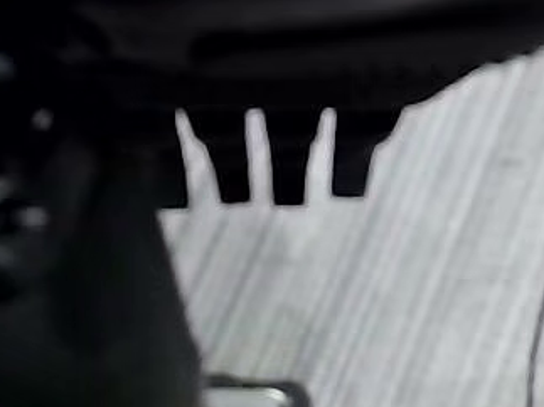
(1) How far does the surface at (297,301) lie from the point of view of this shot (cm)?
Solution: 66.3
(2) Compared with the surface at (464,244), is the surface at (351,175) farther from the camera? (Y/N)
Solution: N
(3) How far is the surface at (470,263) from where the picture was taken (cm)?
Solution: 65.5
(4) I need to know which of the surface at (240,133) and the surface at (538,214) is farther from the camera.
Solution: surface at (538,214)
